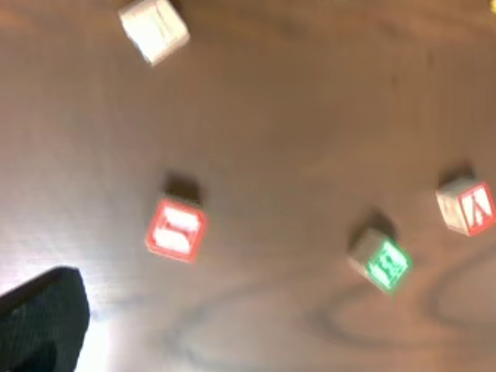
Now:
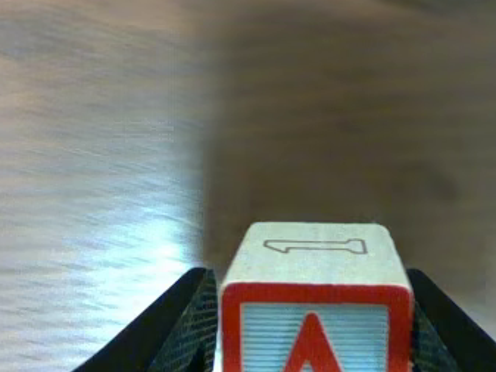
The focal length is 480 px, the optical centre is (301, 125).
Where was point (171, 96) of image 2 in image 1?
[326, 49]
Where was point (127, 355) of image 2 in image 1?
on the gripper
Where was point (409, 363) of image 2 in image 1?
on the gripper
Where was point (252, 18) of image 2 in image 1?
[348, 30]
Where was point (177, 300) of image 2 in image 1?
on the gripper
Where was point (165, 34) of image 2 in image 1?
[326, 32]
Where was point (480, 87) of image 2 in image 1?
[401, 55]
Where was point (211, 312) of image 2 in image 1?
on the gripper
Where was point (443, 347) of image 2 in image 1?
on the gripper
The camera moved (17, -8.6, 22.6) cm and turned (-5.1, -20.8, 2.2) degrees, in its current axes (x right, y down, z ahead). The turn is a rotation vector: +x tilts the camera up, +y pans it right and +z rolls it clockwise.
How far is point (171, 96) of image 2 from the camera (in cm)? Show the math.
Match in image 1: (326, 49)
Lens distortion: small
Corrected for the turn = (326, 49) rotated by (5.1, 20.8, -2.2) degrees = (511, -10)
Shift in x = 511 - 171 = 340 px
Pixels from centre = 511 - 301 = 210 px
Depth = (focal length · move right - pixels from centre · move ahead) / shift = (480 · 17 - 210 · 22.6) / 340 = (8160 - 4746) / 340 = 3414 / 340 = 10.0 cm
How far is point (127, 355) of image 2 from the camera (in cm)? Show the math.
Match in image 1: it moves with the camera, so can't triangulate
Estimated depth ≈ 6.1 cm
